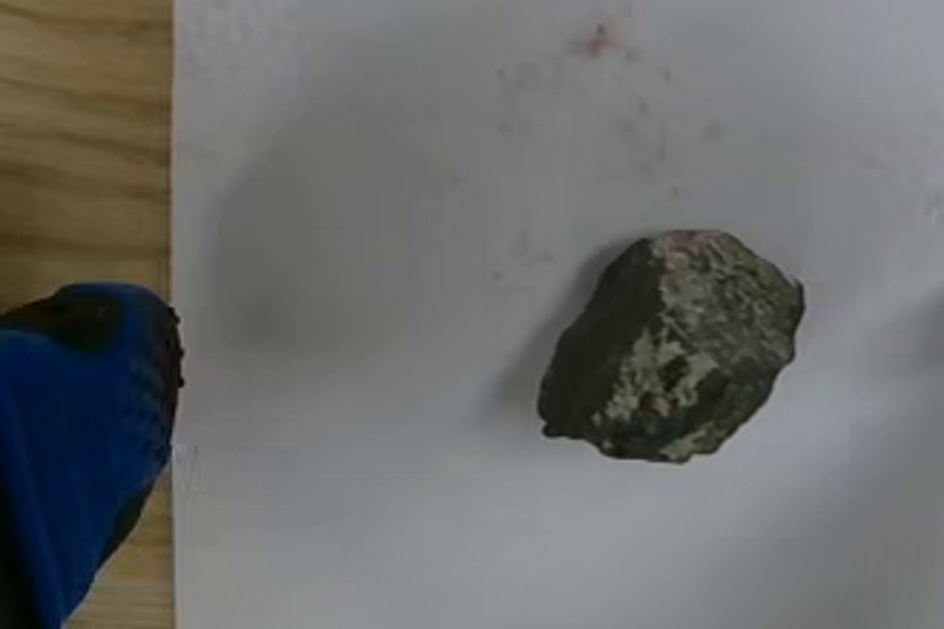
1. From where this photo was taken, how far away is the grey stone? [millimetres] Format: JSON
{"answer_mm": 101}
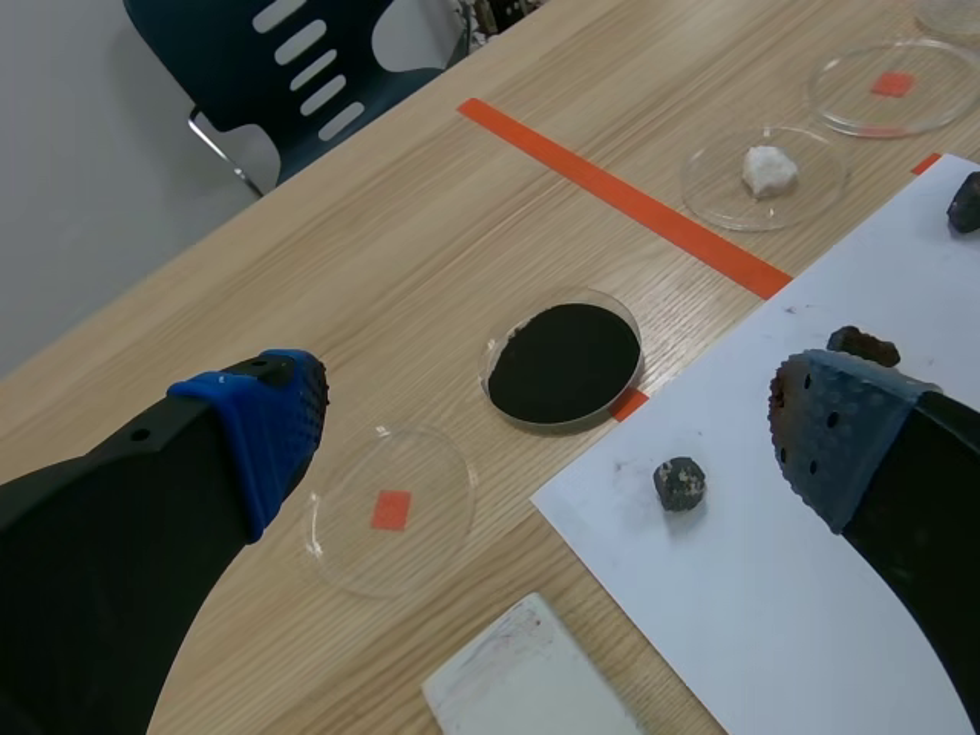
2. From where this photo was taken, how far away is the black powder dish? [millimetres] Format: JSON
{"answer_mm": 322}
